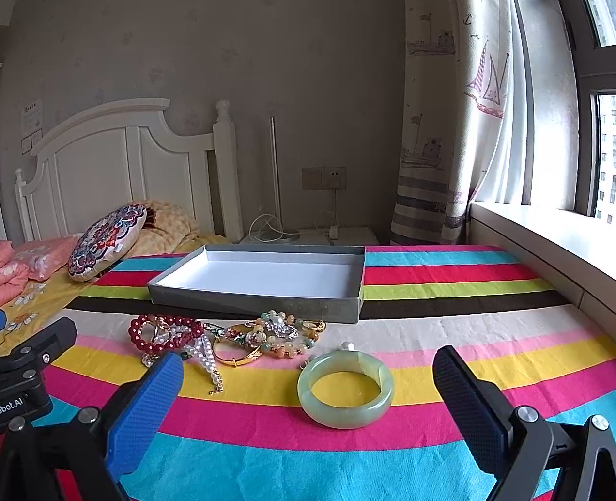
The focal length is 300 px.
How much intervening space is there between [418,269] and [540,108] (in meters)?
0.636

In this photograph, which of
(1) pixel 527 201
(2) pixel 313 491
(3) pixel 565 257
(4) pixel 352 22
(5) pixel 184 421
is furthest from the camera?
(4) pixel 352 22

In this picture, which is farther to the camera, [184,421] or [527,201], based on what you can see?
[527,201]

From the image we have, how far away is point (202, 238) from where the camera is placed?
1.170 meters

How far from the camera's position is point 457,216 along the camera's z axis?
2.129 feet

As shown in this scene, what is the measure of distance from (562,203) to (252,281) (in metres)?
0.887

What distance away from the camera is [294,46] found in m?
0.995

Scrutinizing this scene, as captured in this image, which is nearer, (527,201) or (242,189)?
(527,201)

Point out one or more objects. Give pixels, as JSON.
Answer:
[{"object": "curtain", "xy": [453, 118]}]

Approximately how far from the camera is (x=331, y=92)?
105.7 centimetres

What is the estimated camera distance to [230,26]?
0.967 m

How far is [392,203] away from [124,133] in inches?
48.80

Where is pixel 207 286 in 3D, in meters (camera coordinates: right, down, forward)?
(-0.153, 0.053, 0.434)

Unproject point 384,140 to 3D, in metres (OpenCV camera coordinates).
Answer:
(0.303, -0.440, 1.106)

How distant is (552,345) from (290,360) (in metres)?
0.293

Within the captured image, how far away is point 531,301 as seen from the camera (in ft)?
1.073

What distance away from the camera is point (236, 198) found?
1.179 m

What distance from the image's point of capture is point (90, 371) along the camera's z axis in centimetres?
24.5
